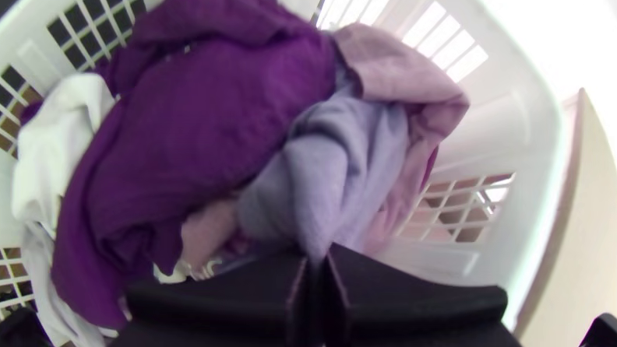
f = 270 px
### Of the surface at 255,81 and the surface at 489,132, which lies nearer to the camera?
The surface at 255,81

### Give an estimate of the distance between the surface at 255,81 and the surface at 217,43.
4.7 cm

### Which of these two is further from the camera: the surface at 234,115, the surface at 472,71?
The surface at 472,71

